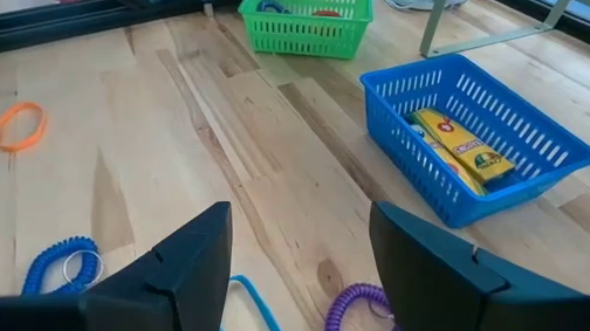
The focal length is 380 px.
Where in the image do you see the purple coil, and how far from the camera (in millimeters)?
(365, 316), 250 millimeters

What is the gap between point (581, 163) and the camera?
0.273m

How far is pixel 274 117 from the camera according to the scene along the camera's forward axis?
1.261 feet

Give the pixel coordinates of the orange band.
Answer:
(20, 124)

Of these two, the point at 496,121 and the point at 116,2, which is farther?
the point at 116,2

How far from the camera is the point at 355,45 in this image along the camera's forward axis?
445 millimetres

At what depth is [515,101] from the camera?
12.84 inches

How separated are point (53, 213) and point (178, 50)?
0.256 m

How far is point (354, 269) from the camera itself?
0.274 m

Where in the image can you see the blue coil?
(62,264)

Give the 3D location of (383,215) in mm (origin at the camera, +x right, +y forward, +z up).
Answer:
(22, 97, -12)

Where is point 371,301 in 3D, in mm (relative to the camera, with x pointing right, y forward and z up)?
(50, 256, -89)

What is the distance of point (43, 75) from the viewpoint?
42.0 centimetres

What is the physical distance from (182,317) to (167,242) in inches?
0.74

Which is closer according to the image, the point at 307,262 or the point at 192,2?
the point at 307,262

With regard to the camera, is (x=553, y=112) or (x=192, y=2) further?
(x=192, y=2)

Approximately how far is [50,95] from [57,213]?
0.565 ft

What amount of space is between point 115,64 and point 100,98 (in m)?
0.067

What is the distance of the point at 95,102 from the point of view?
0.390 m

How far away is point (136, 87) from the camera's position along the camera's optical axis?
1.347 feet
